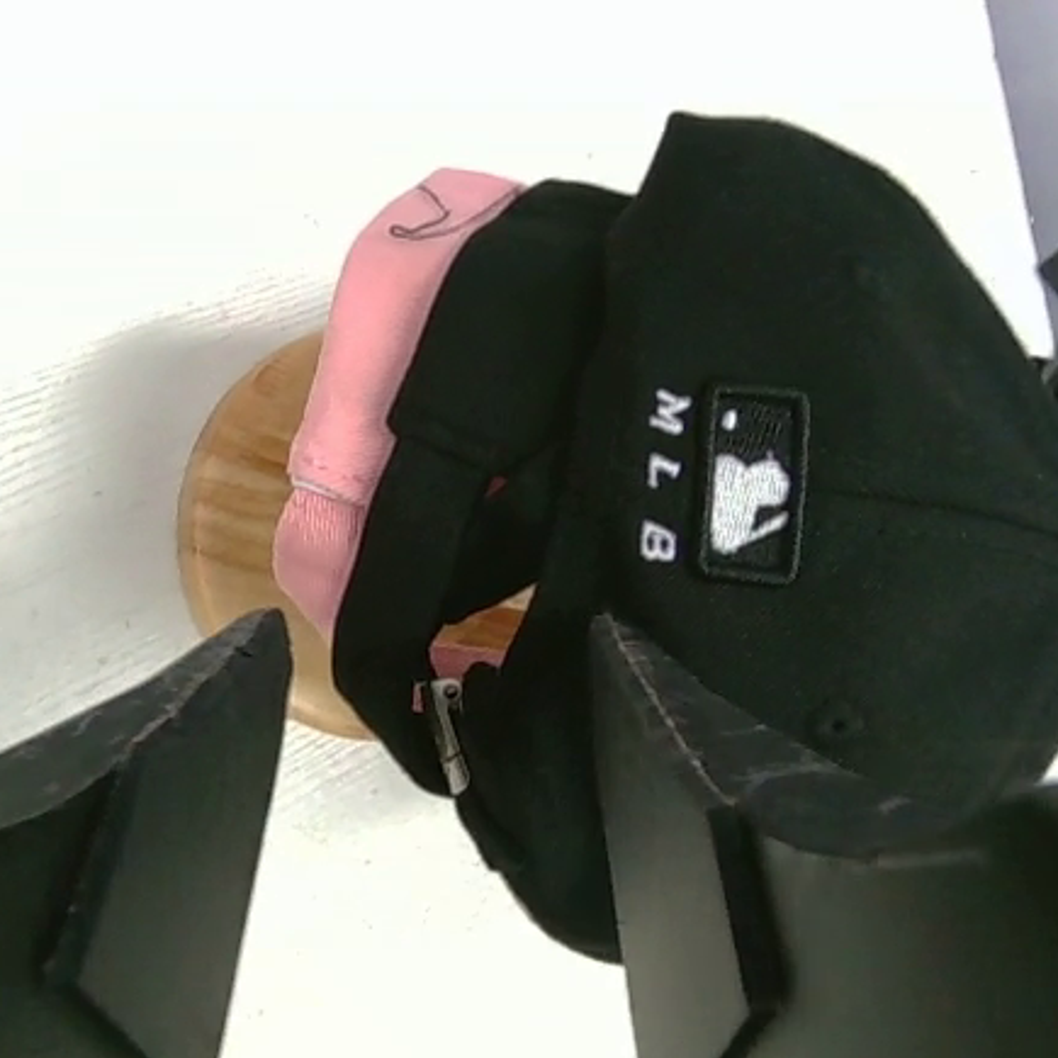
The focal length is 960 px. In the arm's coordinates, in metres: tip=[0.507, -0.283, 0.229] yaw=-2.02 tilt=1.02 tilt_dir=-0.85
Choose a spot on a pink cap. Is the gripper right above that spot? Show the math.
Pink cap: at (404, 251)
Spot straight below the gripper: (401, 631)
Error right in the picture ≈ 0.005 m
Error up in the picture ≈ 0.067 m
Picture right, in the arm's axes = (cos(yaw), sin(yaw)) = (cos(-2.02), sin(-2.02)) = (-0.434, -0.901)
Picture up, in the arm's axes = (-sin(yaw), cos(yaw)) = (0.901, -0.434)
Move = error right × picture right + error up × picture up = 0.005 × (-0.434, -0.901) + 0.067 × (0.901, -0.434) = (0.058, -0.034) m
New position = tip + move = (0.507, -0.283) + (0.058, -0.034) = (0.565, -0.317) m
Distance to move = √(0.058² + (-0.034)²) = 0.067 m
Lined up (within 0.02 m)? 0.067 ≥ 0.02, so no
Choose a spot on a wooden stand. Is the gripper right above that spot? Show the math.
Wooden stand: at (237, 482)
Spot straight below the gripper: (401, 631)
Error right in the picture ≈ 0.027 m, after correcting for the viewing angle (in raw pixels, the point is left of the landing spot)
Error up in the picture ≈ 0.034 m
Picture right, in the arm's axes = (cos(yaw), sin(yaw)) = (cos(-2.02), sin(-2.02)) = (-0.434, -0.901)
Picture up, in the arm's axes = (-sin(yaw), cos(yaw)) = (0.901, -0.434)
Move = error right × picture right + error up × picture up = 0.027 × (-0.434, -0.901) + 0.034 × (0.901, -0.434) = (0.019, -0.039) m
New position = tip + move = (0.507, -0.283) + (0.019, -0.039) = (0.526, -0.322) m
Distance to move = √(0.019² + (-0.039)²) = 0.043 m
Lined up (within 0.02 m)? 0.043 ≥ 0.02, so no
